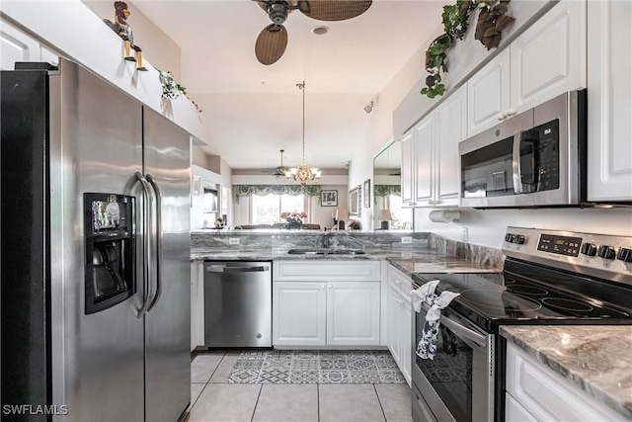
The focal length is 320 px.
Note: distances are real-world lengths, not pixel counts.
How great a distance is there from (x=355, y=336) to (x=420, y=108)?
200 cm

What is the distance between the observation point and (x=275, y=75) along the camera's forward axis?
3.99 m

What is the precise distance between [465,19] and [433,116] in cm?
70

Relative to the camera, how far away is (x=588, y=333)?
96 centimetres

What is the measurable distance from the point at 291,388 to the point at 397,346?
852mm

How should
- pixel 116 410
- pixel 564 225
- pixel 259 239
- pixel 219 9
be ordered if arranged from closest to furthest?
1. pixel 116 410
2. pixel 564 225
3. pixel 219 9
4. pixel 259 239

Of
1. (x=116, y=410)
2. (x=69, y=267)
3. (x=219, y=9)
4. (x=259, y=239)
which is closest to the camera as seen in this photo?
(x=69, y=267)

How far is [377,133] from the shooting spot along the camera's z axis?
5.08m

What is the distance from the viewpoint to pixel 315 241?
3443 millimetres

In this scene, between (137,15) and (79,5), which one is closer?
(79,5)

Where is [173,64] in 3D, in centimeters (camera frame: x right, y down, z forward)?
(-137, -140, 305)

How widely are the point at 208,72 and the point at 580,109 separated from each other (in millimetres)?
3725

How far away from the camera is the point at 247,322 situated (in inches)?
113

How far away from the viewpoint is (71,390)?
3.34 feet

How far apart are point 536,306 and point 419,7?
2375mm

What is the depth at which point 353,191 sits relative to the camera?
346 inches

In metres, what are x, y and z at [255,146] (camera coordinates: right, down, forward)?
(-1.52, -1.61, 7.98)

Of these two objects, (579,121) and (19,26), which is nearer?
(579,121)

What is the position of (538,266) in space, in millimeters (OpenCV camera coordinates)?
(1118, 278, 1599)

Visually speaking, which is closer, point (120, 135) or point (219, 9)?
point (120, 135)

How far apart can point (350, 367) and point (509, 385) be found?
180 centimetres

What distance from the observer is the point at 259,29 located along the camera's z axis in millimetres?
2840

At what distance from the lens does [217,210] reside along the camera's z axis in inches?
341
